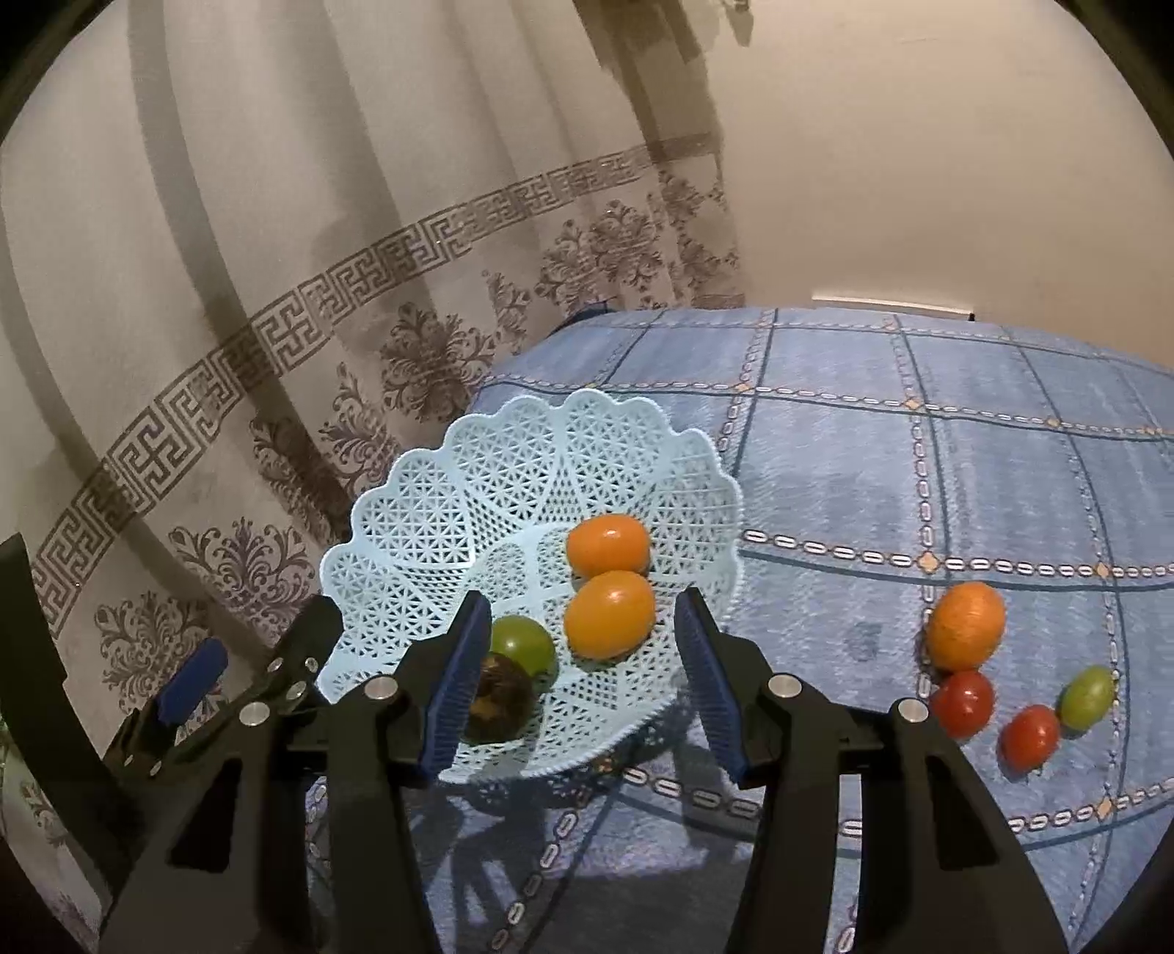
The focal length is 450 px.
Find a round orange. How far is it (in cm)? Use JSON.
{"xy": [609, 614], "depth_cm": 18.3}
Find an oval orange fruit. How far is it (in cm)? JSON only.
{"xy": [609, 541], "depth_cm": 20.8}
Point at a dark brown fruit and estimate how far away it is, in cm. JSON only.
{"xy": [503, 700], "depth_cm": 15.7}
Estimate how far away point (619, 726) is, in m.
0.137
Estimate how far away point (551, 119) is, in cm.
45.0
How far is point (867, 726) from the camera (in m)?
0.064
